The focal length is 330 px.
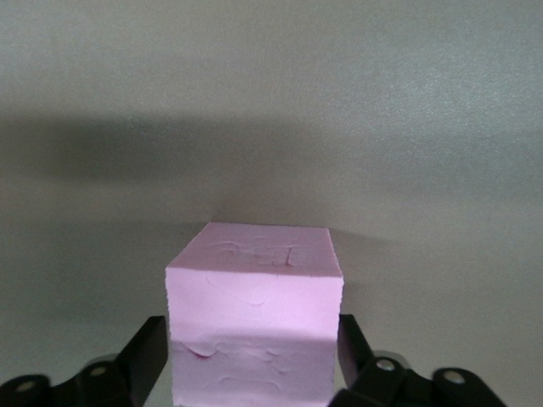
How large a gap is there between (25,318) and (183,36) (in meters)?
0.18

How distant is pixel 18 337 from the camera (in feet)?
0.64

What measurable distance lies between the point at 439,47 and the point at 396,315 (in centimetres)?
13.3

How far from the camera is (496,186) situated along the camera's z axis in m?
0.15

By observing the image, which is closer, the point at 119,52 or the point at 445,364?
the point at 119,52

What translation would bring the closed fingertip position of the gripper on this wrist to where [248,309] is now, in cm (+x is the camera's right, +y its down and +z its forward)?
(0.2, -2.2, -4.6)

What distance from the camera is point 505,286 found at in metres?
0.17

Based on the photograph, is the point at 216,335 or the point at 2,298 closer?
the point at 216,335

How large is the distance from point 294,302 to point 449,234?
9.4cm

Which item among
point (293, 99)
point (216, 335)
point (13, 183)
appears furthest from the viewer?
point (13, 183)

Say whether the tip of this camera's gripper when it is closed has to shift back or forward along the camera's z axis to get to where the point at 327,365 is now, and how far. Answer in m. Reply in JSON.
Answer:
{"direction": "back", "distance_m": 0.044}

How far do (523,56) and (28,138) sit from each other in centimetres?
23.8

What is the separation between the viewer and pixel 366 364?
4.35 inches

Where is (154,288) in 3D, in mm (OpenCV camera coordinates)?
(-65, 46, 180)

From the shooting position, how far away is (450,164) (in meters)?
0.15

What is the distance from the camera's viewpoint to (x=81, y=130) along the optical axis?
0.537 feet

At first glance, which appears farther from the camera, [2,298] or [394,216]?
[2,298]

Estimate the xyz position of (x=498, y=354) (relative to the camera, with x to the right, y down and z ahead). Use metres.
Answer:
(0.121, 0.081, 0.176)

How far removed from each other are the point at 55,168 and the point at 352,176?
0.499 ft

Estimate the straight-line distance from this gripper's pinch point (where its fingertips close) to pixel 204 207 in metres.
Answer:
0.06

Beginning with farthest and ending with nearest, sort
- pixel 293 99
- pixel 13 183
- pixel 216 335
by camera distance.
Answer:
1. pixel 13 183
2. pixel 293 99
3. pixel 216 335

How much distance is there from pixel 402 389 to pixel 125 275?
14.6 cm

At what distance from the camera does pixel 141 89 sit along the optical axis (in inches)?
6.17

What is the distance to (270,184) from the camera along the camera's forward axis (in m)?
0.16

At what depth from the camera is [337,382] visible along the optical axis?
0.616 ft

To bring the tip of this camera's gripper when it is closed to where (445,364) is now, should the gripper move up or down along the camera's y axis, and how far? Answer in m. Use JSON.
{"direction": "down", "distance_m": 0.028}

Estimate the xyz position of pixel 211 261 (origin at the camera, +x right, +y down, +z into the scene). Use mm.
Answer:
(-24, 22, 125)
